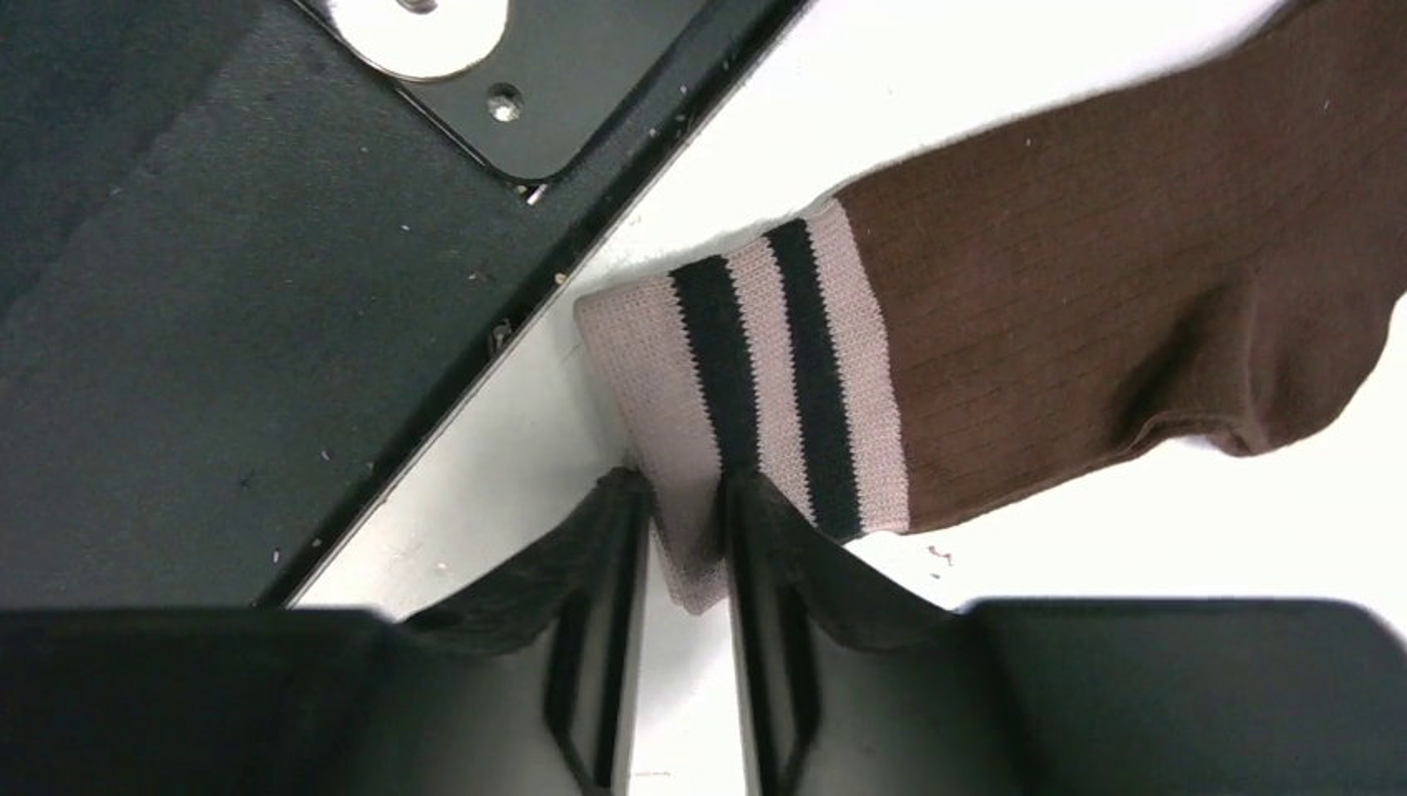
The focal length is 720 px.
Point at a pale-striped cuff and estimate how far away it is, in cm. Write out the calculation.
Location: (735, 344)
Opposite edges: (636, 454), (888, 361)
Apparent size = √((888 − 636)² + (454 − 361)²) = 269 px
Actual size ≈ 5.7 cm
Distance = focal length × actual size ÷ apparent size = 720 × 5.7 ÷ 269 = 15.3 cm
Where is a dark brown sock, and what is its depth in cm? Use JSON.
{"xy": [1105, 282], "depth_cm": 15.8}
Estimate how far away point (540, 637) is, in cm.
6.2
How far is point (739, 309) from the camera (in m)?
0.14
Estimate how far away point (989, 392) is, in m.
0.16
